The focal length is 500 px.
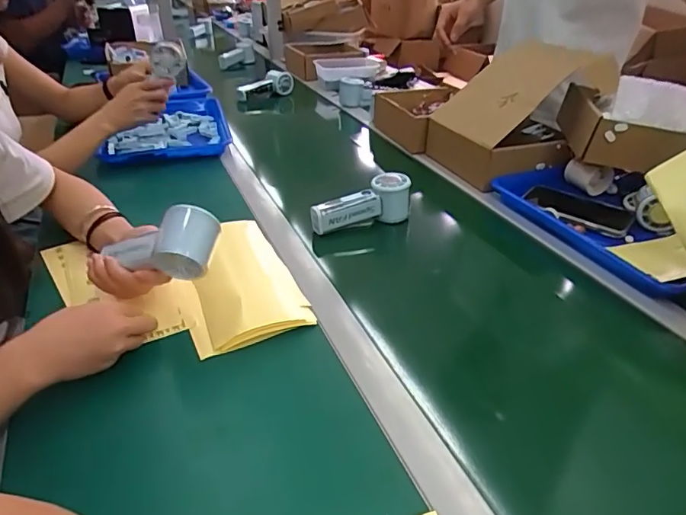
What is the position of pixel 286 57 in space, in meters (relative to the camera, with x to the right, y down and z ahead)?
(-0.169, -0.605, 1.521)

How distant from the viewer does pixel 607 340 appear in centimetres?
97.6

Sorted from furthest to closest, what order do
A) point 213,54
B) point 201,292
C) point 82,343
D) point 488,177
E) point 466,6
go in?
point 213,54 → point 466,6 → point 488,177 → point 201,292 → point 82,343

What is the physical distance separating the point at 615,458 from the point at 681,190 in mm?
684

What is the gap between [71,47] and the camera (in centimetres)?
168.0

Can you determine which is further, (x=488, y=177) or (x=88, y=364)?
(x=488, y=177)

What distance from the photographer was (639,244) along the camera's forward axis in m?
0.676

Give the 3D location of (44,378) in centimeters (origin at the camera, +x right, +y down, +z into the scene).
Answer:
(-26.1, 10.6, 44.0)

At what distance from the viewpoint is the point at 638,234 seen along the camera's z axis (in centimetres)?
69.4

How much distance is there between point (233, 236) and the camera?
0.684 m

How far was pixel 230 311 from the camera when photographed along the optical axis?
1.772 ft

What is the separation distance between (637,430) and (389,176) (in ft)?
2.314

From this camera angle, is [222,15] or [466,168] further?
[222,15]

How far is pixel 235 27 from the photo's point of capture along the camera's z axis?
2105mm

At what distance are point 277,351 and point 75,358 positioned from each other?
0.602 ft

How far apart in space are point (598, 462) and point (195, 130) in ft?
3.525

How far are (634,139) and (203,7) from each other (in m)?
2.206

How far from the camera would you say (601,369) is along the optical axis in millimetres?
1009

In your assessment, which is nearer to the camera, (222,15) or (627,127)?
(627,127)

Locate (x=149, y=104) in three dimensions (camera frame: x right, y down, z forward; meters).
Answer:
(-0.331, -0.261, 0.861)

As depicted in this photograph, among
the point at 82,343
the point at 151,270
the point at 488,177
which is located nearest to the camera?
the point at 82,343

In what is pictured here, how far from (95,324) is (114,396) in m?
0.068

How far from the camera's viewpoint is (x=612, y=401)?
100.5 cm
